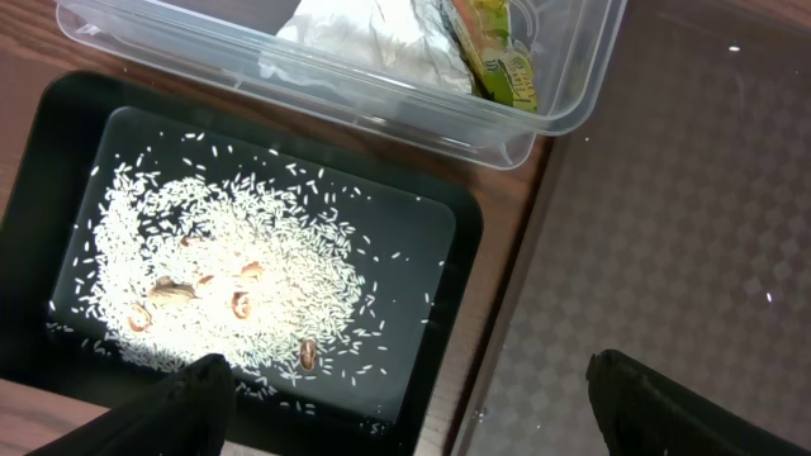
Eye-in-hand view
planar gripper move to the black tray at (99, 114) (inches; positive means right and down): (-8.1, -0.8)
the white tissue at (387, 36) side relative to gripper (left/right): left
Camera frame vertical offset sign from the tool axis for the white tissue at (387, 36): up
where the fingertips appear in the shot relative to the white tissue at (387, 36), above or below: below
